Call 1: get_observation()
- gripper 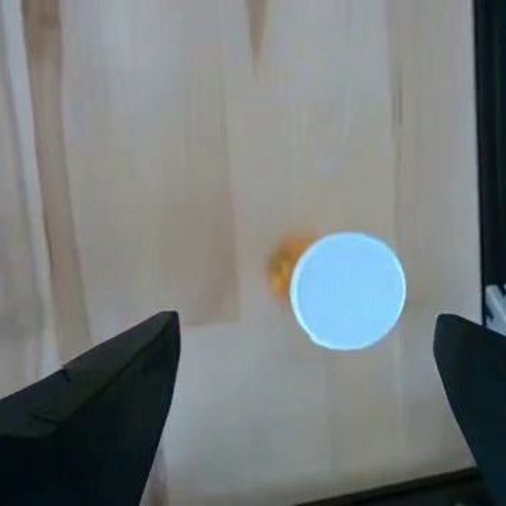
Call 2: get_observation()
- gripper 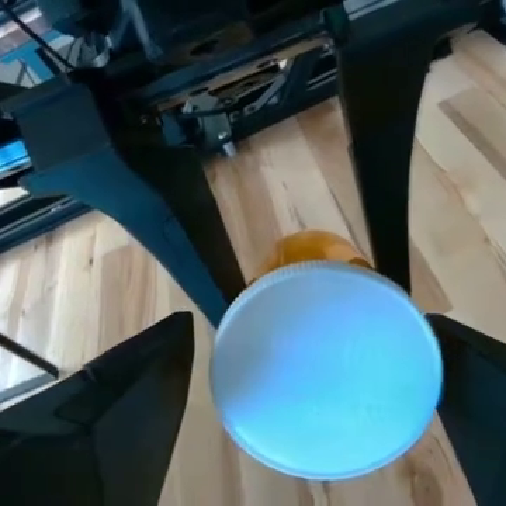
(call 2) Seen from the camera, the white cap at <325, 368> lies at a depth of 0.087 m.
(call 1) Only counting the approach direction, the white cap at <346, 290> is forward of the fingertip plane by 0.079 m.
